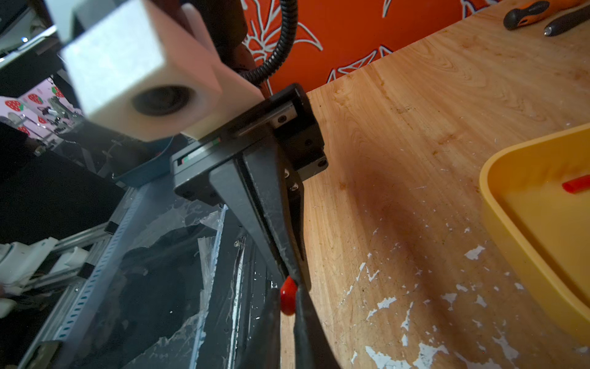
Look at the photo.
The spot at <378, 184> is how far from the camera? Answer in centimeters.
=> Around 32.0 centimeters.
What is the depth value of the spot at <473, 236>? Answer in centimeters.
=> Maybe 22.9 centimeters.
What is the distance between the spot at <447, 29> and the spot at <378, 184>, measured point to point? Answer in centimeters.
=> Roughly 45.4 centimeters.
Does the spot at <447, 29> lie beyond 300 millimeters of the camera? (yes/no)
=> Yes.
